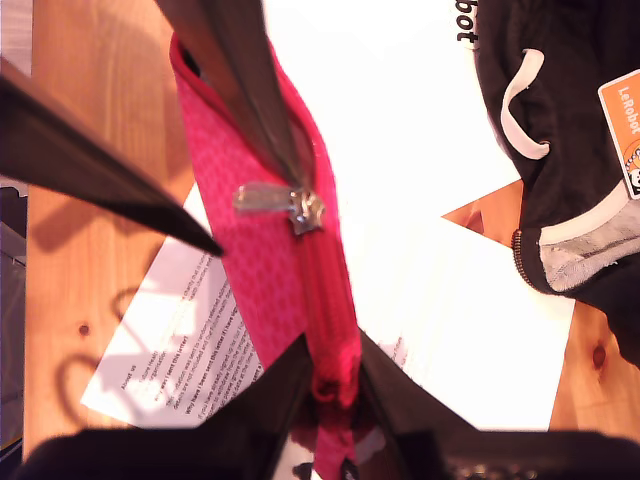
Question: Let me know whether pixel x=194, y=363 is farther from the camera than 190 mm.
Answer: yes

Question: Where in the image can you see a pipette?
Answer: No pipette in view, so I can't say.

Question: In this picture, how far from the camera is pixel x=599, y=217?
Answer: 361 mm

